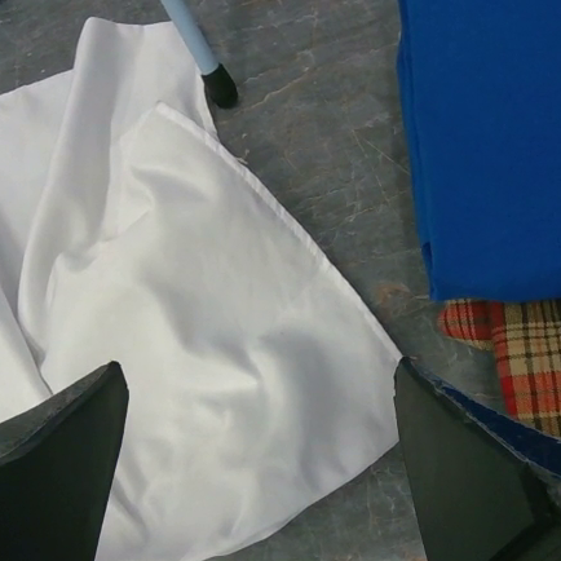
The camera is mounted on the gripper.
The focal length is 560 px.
Q1. If you swept your gaze across the photo from one side edge to the other, which edge, left or right, should you start from to reach the white cloth near 79,242 as late as possible?
A1. right

Q2. If air were blown at the white cloth near 79,242 from the outside inward toward the photo's middle, which way would the white cloth near 79,242 be pushed, left or right?
A2. right

